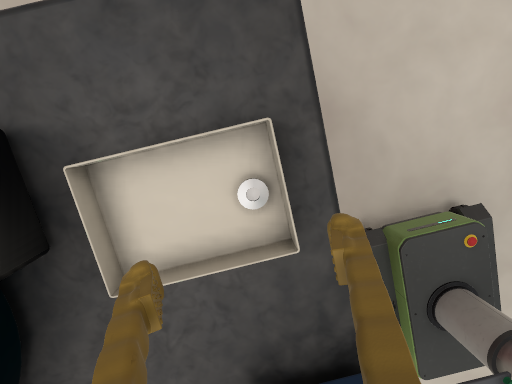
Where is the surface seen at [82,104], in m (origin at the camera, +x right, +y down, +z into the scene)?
(-0.230, -0.116, 0.390)

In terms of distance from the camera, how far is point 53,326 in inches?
17.50

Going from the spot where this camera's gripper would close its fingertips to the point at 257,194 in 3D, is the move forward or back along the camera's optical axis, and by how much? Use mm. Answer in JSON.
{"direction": "forward", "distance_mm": 246}

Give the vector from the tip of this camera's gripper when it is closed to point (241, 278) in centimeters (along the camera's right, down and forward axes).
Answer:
(-1.6, 9.4, 27.7)

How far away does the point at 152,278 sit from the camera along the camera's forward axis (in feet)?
0.490

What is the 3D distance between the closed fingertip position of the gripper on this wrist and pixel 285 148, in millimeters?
268

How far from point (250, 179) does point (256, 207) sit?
4.1cm

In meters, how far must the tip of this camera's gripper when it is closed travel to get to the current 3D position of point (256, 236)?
0.265

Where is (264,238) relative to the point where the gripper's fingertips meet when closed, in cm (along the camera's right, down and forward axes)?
(1.9, 3.2, 26.5)

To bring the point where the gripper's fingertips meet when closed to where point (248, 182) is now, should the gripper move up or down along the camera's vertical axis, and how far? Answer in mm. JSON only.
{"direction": "up", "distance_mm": 50}

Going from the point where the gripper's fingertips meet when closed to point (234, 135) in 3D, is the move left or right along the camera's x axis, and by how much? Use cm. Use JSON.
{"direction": "left", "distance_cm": 2.3}

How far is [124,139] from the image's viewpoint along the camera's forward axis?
400mm

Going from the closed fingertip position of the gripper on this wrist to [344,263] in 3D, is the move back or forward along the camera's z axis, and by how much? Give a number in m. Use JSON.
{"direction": "back", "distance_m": 0.040}

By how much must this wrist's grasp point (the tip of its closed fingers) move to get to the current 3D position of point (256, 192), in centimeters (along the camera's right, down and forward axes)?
(0.7, -3.6, 24.6)

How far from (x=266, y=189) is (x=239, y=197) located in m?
0.039

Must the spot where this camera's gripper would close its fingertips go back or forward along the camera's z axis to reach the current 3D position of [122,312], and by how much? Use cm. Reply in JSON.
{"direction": "back", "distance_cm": 4.6}

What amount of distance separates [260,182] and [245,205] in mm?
39

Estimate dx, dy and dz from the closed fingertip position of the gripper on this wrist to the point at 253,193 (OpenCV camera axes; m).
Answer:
(0.003, -0.035, 0.246)

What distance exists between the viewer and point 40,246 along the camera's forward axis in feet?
1.306

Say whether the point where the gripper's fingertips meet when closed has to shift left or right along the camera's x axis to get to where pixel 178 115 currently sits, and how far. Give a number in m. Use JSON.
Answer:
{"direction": "left", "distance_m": 0.099}
